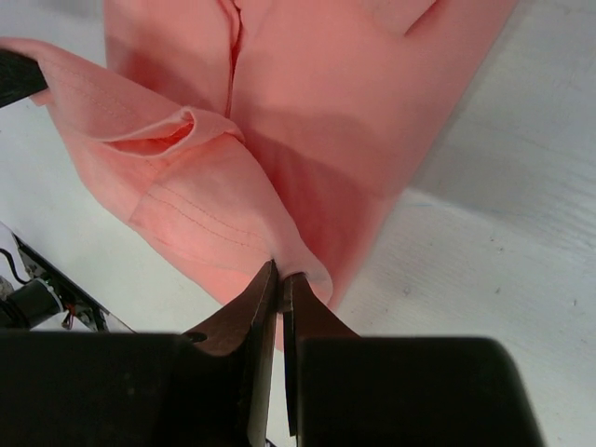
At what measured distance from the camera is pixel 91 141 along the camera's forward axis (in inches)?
7.04

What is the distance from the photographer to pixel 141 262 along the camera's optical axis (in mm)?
376

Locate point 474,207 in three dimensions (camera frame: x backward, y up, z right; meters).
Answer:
(-0.164, 0.010, 0.080)

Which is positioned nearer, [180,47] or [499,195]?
[499,195]

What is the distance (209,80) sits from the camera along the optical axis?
0.21 metres

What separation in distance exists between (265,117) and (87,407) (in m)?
0.18

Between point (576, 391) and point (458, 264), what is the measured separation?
8.5cm

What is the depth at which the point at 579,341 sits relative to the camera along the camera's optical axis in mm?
166

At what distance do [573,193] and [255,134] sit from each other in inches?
5.94

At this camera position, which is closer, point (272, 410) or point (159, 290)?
point (272, 410)

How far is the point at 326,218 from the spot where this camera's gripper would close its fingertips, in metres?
0.06

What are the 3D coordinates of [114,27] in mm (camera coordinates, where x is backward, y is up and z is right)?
(-227, 127, -116)

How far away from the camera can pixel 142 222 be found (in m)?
0.18

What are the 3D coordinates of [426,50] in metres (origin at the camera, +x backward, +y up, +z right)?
(-0.144, 0.071, 0.051)

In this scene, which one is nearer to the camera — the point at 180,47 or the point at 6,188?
the point at 180,47

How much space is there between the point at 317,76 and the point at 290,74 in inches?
0.59

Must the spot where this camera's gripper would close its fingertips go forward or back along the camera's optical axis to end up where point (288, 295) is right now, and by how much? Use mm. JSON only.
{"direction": "back", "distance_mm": 41}

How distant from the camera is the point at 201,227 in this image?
0.16 meters

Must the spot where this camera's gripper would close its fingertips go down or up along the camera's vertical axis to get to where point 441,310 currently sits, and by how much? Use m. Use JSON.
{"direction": "down", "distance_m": 0.028}

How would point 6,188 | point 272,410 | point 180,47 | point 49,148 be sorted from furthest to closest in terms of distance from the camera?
1. point 6,188
2. point 49,148
3. point 180,47
4. point 272,410

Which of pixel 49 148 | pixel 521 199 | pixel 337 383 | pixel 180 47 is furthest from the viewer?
pixel 49 148

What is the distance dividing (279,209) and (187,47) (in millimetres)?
122

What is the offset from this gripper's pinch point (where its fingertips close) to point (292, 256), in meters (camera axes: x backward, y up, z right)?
(0.013, 0.006, 0.004)

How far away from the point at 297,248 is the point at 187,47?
0.14 metres

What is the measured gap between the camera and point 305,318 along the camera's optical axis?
0.290 ft

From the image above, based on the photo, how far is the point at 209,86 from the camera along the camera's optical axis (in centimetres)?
20.7

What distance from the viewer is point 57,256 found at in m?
0.52
